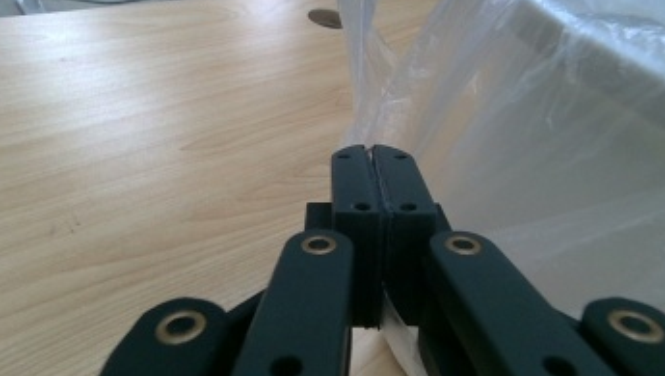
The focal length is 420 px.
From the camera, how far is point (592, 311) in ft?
0.203

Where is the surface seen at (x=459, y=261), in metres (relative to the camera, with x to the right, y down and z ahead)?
(0.022, 0.013, 0.072)

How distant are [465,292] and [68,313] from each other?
0.179 meters

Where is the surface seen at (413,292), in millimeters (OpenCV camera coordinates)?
(17, 22, 88)

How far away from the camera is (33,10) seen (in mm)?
1489

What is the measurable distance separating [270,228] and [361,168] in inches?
5.41

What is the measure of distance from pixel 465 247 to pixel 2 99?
12.18 inches

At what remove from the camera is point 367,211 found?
0.274ft

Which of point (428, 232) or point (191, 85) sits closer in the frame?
point (428, 232)

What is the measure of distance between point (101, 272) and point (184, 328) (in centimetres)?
16.0

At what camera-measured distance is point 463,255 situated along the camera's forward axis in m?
0.074

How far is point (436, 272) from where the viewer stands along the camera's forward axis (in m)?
0.074

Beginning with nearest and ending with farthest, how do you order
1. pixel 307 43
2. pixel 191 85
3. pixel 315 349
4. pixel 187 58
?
pixel 315 349 < pixel 191 85 < pixel 187 58 < pixel 307 43

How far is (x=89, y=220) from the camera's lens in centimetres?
21.5

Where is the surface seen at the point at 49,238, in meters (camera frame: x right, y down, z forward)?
(-0.137, 0.024, 0.204)

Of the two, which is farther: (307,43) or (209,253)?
(307,43)

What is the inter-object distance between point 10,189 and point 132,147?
6.4cm

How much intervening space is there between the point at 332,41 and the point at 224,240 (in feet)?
0.860

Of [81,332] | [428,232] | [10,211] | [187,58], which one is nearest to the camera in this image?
[428,232]

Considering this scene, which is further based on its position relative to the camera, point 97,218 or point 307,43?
point 307,43

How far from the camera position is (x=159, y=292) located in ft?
0.632

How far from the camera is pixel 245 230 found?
226 mm

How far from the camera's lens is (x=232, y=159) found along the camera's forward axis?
0.265m
